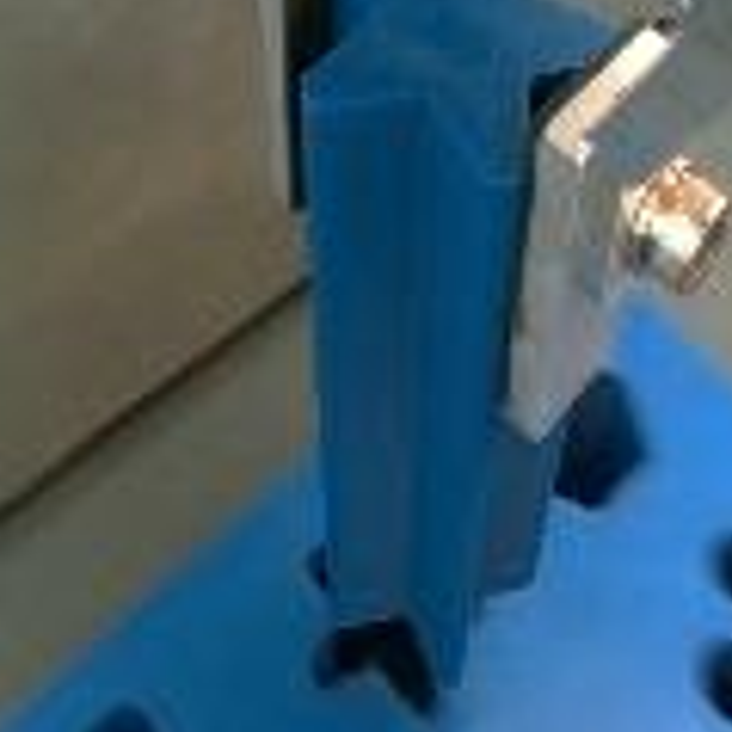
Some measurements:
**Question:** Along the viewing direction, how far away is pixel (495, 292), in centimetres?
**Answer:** Estimated at 11.8 cm.

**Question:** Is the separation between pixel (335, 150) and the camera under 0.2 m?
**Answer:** Yes

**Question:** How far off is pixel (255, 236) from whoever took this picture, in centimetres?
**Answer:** Approximately 34.4 cm.

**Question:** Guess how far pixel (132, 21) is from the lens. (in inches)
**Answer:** I'd estimate 12.5 in.

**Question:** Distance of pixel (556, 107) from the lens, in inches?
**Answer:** The camera is 4.3 in from pixel (556, 107).

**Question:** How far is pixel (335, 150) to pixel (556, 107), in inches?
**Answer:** Roughly 1.1 in.

